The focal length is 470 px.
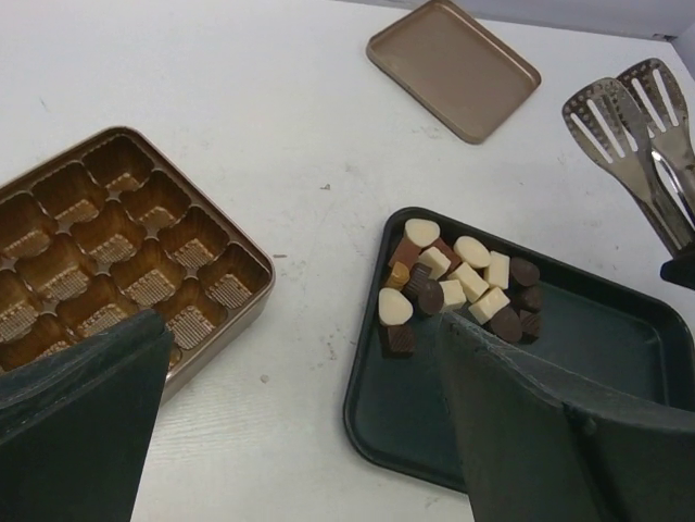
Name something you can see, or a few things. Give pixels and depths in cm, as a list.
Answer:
- black tray (595, 338): 49.0 cm
- chocolate (455, 285): 44.7 cm
- flat brown lid (455, 67): 60.8 cm
- square gold-brown tin (123, 233): 35.5 cm
- white counter (184, 88): 46.5 cm

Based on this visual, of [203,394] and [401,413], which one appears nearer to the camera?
[203,394]

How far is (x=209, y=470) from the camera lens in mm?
330

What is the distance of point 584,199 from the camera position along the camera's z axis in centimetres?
57.7

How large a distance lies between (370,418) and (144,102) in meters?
0.36

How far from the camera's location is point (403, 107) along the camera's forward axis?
550 mm

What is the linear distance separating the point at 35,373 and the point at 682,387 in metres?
0.56

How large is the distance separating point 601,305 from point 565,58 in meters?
0.39

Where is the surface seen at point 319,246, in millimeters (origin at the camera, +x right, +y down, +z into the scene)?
(-26, -14, 437)

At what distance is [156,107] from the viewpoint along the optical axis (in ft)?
1.46

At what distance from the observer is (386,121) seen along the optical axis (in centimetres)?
53.2

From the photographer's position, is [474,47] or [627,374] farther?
[474,47]

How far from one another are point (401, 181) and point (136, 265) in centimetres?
28.1

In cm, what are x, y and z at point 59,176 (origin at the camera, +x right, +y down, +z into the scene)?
(-21.4, -6.3, 33.4)

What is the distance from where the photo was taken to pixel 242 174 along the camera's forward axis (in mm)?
445

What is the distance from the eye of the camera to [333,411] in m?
0.38

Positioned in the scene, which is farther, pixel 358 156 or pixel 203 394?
pixel 358 156

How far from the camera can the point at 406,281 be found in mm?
419
